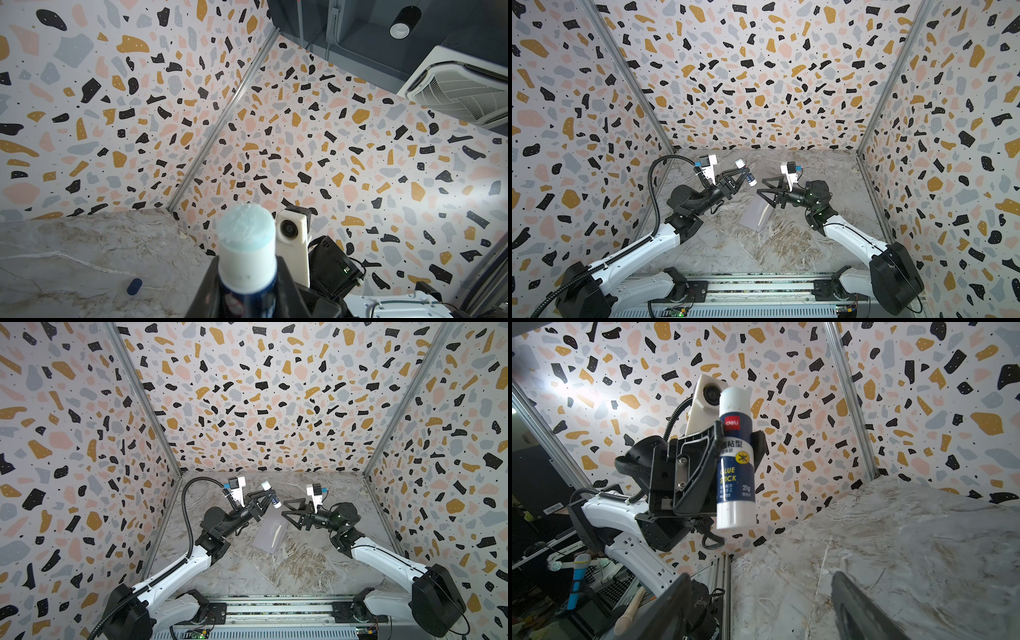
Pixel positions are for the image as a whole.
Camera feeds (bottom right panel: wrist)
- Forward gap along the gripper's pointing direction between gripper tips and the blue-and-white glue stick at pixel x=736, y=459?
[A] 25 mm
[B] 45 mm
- [B] 45 mm
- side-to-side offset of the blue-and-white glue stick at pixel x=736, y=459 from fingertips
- Left 15 mm
